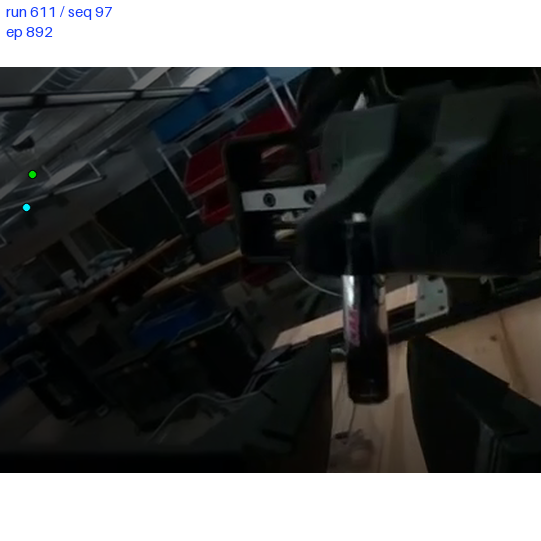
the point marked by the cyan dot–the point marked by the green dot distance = 0.39 m
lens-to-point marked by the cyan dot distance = 5.20 m
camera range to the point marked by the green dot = 5.19 m
